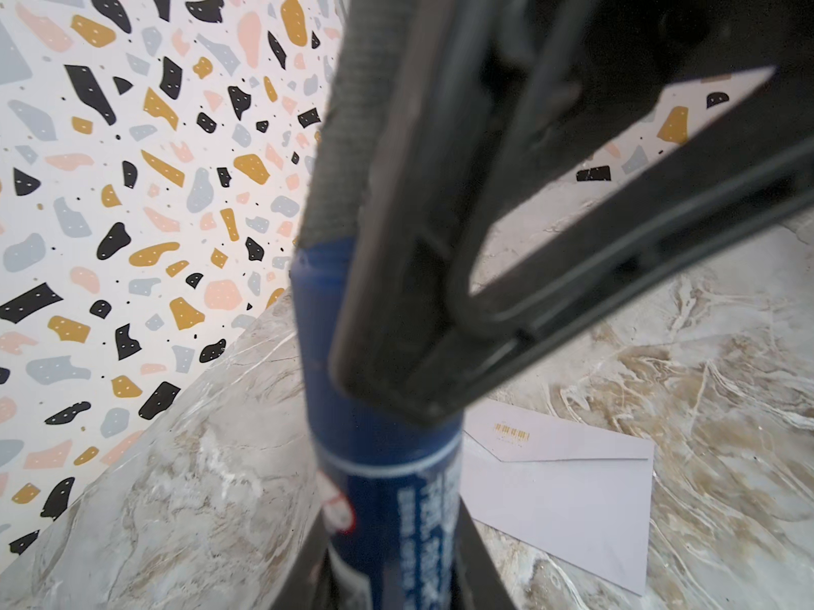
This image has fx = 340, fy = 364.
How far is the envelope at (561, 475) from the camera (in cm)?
27.6
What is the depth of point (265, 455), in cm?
39.7
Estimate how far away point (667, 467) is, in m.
0.275
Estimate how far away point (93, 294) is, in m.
0.439
